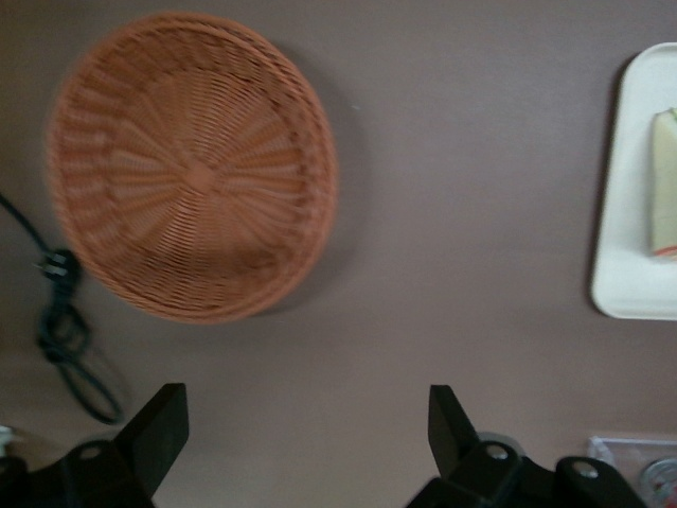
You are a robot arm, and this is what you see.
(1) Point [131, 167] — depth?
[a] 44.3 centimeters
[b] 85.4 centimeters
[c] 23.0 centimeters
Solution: a
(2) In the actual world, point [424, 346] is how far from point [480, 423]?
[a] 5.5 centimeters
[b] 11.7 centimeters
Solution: b
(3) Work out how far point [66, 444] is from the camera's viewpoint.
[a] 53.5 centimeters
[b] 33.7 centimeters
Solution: a
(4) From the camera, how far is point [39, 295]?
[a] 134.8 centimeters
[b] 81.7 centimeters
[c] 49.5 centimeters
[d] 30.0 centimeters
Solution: c
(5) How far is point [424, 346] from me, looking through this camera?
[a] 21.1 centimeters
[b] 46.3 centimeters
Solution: b
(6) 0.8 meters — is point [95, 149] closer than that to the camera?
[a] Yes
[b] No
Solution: a
